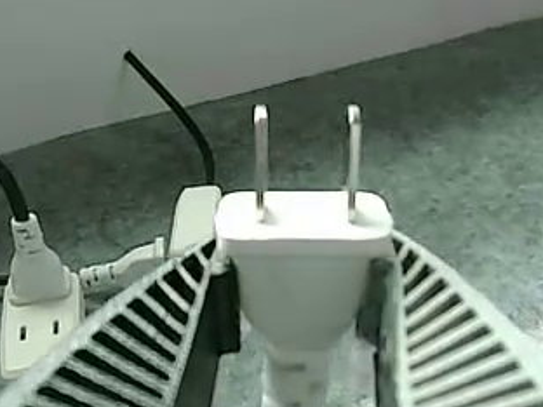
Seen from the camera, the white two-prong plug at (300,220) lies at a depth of one hundred nineteen millimetres.
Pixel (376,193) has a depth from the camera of four hundred twelve millimetres.
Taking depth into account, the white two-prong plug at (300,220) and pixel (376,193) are two hundred ninety-seven millimetres apart.
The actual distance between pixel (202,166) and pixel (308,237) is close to three hundred twenty-five millimetres.
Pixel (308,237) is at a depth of one hundred sixteen millimetres.
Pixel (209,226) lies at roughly three hundred forty-six millimetres from the camera.
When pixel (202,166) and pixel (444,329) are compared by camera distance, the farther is pixel (202,166).
